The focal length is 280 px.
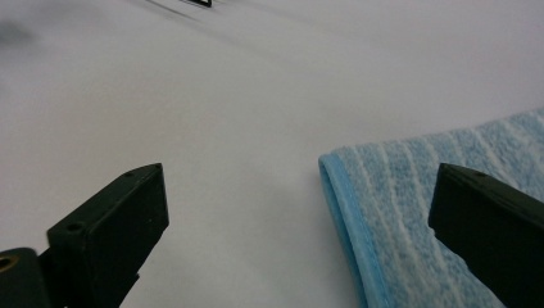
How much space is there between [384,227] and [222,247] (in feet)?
0.27

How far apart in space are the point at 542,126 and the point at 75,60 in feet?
1.22

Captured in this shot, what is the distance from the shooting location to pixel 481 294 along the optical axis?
0.308 ft

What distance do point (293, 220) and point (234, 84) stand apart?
12.4 cm

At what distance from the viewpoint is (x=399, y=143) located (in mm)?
156

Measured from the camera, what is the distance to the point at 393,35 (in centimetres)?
23.7

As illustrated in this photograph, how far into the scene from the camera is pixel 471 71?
0.20 meters

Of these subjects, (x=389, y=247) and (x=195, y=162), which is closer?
(x=389, y=247)

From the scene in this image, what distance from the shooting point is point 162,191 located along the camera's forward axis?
0.09m

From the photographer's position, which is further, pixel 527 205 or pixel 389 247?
pixel 389 247

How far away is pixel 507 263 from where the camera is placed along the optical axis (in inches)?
2.60

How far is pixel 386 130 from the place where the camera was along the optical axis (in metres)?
0.18

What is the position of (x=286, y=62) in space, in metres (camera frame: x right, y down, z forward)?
(0.013, -0.076, 0.232)

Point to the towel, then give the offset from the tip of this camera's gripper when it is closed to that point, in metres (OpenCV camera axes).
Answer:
(424, 193), offset (0.067, 0.013, 0.025)

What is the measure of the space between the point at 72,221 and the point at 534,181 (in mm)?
187

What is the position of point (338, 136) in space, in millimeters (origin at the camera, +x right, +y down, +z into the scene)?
(43, -11, 181)

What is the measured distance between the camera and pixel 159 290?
137 millimetres

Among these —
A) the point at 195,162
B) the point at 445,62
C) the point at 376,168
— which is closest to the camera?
the point at 376,168
